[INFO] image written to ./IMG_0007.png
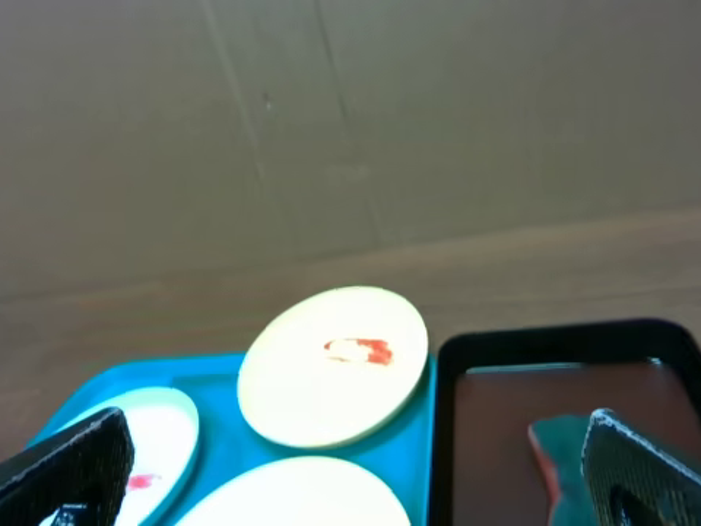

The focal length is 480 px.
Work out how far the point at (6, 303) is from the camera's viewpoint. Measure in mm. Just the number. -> 907
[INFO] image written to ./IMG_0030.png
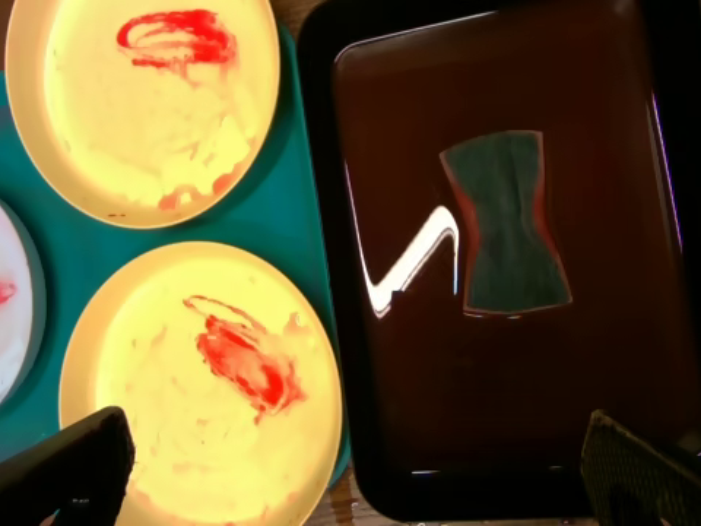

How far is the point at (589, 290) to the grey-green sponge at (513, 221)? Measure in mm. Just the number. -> 54
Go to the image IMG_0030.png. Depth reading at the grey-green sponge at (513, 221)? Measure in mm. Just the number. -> 256
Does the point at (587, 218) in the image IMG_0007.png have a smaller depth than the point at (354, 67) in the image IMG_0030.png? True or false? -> False
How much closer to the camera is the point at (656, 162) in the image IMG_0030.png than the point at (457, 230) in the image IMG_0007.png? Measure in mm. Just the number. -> 404
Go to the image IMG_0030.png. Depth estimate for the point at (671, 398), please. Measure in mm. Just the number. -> 241
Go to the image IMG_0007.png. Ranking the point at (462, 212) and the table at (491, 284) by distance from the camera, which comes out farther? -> point at (462, 212)
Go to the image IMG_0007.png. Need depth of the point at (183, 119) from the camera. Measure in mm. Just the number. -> 653
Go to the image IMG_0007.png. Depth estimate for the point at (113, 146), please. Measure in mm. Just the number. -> 701
